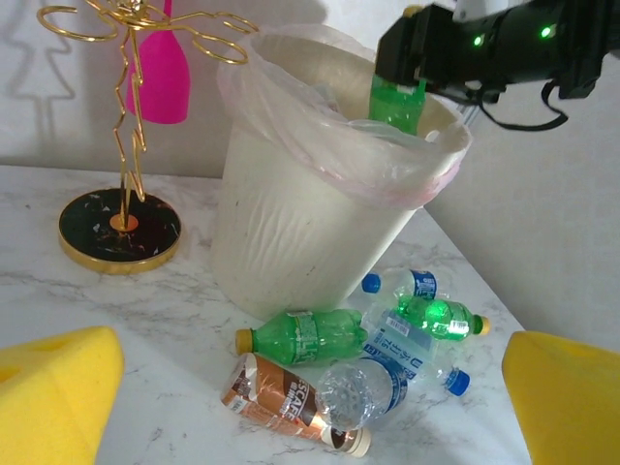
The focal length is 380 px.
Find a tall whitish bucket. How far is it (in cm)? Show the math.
Location: (292, 223)
Edge pixels: (226, 108), (390, 244)
Apparent span = sqrt((390 - 226)^2 + (244 - 108)^2) = 213 px
True span ≈ 23.2 cm
Depth = focal length * true span / apparent span = 380 * 23.2 / 213 = 41.4 cm
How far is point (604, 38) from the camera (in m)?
0.235
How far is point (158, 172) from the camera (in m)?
0.672
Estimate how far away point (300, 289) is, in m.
0.455
